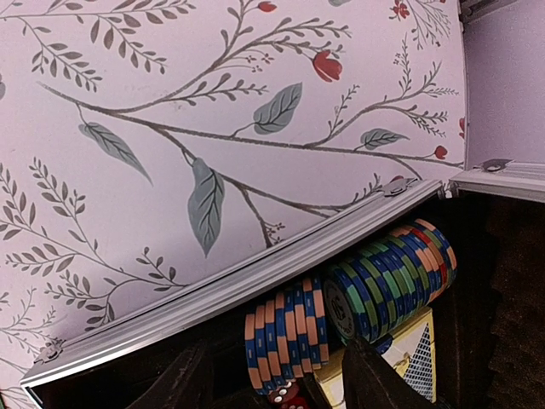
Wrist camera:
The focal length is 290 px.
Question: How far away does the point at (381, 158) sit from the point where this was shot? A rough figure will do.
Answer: 14 cm from the camera.

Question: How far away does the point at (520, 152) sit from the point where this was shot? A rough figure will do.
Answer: 17 cm from the camera.

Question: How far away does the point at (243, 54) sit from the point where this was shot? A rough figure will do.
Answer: 12 cm from the camera.

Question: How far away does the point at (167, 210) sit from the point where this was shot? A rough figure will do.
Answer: 12 cm from the camera.

